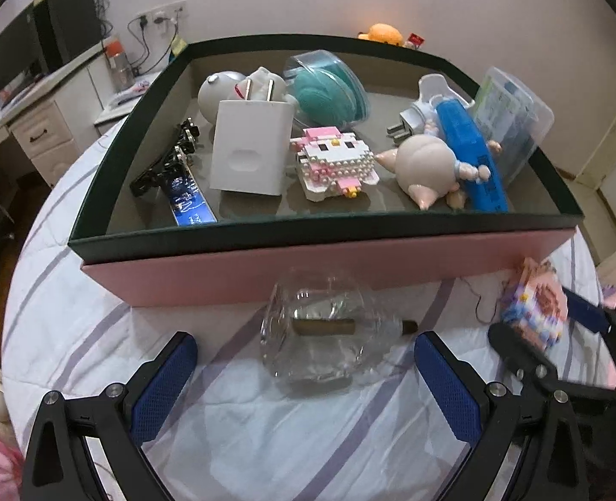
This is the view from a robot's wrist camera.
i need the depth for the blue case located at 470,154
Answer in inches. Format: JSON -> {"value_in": 5.0}
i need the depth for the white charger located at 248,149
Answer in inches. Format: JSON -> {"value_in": 4.8}
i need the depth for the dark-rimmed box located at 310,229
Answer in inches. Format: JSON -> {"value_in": 3.1}
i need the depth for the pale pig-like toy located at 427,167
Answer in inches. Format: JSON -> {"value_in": 5.0}
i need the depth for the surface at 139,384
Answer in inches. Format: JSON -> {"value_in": 2.5}
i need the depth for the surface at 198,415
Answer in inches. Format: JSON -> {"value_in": 3.5}
